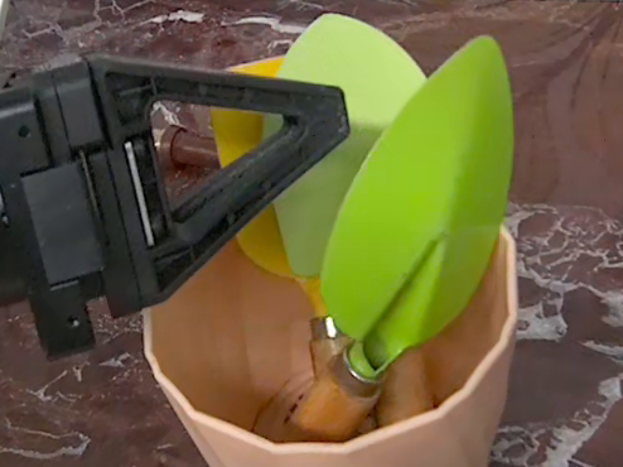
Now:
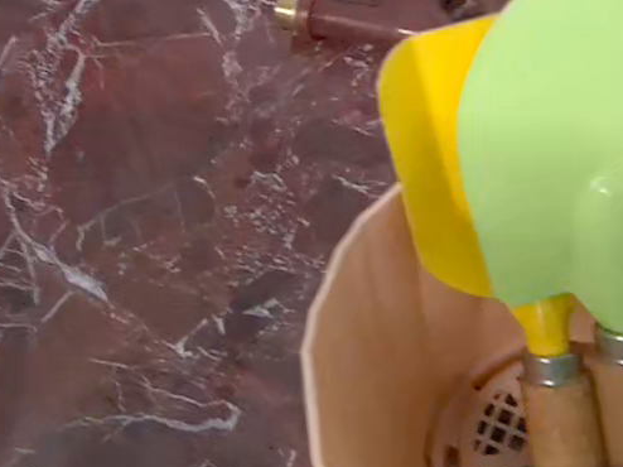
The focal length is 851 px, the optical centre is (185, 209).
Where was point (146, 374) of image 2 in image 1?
[8, 416]
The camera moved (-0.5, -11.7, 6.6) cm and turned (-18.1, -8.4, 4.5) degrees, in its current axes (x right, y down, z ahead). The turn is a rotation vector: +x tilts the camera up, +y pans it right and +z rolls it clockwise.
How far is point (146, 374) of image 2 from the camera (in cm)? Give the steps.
In image 1: (8, 416)
Lens distortion: small, but non-square pixels can throw off triangulation
Estimated depth: about 41.9 cm
